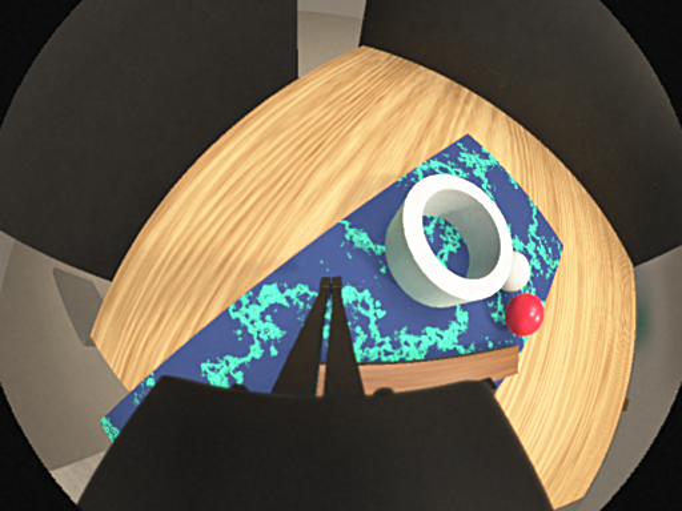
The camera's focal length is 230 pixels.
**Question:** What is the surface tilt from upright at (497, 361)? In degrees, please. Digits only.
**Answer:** 90

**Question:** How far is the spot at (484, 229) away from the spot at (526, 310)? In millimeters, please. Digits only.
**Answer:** 84

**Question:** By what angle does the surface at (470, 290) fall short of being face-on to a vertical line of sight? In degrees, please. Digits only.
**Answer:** 0

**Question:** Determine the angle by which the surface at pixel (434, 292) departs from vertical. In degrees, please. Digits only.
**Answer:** 1

